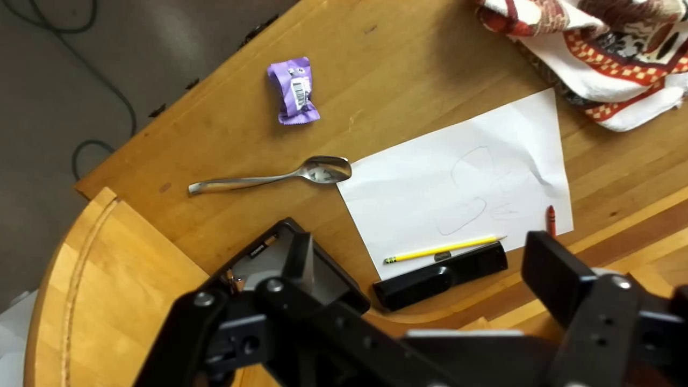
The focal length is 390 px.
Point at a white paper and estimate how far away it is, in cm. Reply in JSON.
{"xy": [414, 183], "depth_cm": 51.4}
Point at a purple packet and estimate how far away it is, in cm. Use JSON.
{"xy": [296, 92], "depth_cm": 42.6}
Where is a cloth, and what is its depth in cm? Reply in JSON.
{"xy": [618, 64], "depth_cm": 42.8}
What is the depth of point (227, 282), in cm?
55.7
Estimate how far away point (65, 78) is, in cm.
116.0
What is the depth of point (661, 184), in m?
0.529
